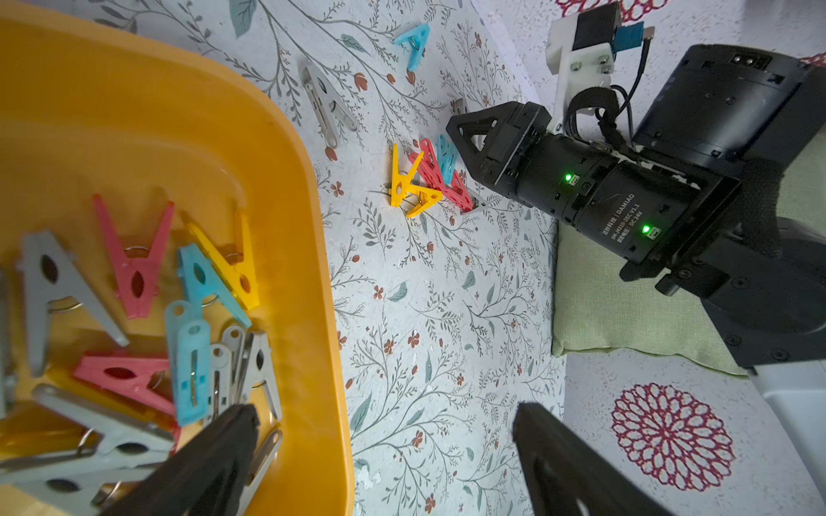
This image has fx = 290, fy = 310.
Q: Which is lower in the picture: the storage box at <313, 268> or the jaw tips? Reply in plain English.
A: The jaw tips are lower in the picture.
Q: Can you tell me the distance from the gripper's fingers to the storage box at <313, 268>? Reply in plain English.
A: Right now, the storage box at <313, 268> is 8.3 centimeters from the gripper tips.
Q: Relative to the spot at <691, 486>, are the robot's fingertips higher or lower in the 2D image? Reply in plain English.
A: In the 2D image, the robot's fingertips appear higher than the spot at <691, 486>.
